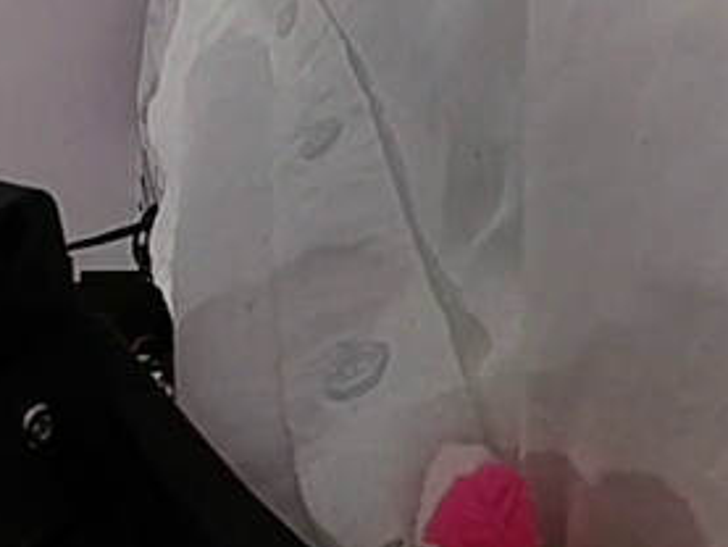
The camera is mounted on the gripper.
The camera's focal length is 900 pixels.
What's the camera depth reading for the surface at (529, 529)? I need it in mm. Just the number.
83
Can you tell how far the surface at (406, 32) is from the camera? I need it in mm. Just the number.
184
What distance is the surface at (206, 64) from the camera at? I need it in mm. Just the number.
379
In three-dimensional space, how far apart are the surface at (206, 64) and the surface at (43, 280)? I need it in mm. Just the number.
258
